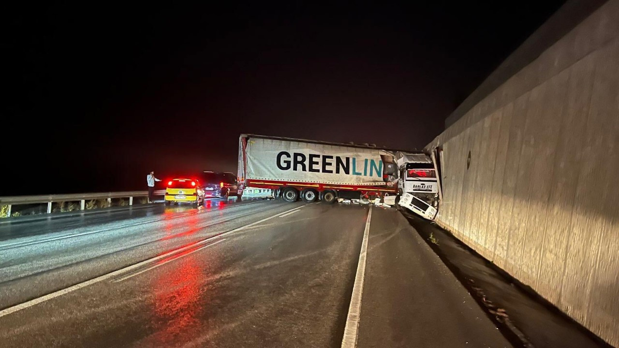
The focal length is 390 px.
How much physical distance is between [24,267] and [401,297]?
21.6 ft

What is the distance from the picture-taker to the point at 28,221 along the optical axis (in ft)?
46.0

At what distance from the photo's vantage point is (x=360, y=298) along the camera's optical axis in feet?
18.7

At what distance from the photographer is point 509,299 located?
6027 millimetres

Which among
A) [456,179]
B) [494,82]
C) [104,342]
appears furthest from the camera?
[494,82]

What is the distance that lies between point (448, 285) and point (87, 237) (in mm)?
9038

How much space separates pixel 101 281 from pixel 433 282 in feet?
17.8

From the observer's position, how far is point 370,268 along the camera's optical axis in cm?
757

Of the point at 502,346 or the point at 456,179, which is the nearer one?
the point at 502,346

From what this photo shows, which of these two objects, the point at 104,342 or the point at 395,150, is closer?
the point at 104,342

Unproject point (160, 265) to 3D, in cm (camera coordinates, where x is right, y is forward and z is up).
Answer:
(-278, 733, -170)

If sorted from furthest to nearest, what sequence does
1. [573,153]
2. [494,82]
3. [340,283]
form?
[494,82]
[340,283]
[573,153]

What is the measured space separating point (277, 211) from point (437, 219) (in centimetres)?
733

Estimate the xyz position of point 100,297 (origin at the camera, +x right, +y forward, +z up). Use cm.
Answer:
(-288, 543, -170)

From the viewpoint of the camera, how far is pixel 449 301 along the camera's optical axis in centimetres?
570

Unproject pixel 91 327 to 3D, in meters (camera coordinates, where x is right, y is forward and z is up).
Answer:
(-2.41, 4.36, -1.70)

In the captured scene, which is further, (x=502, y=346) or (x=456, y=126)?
(x=456, y=126)

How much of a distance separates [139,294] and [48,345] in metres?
1.70

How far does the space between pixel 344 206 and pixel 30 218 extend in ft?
51.5

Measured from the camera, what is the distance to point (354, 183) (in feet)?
85.4

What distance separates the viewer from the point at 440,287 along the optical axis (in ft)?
21.1

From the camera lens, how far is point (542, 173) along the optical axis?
21.2 ft

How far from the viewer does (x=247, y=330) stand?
4.43 meters
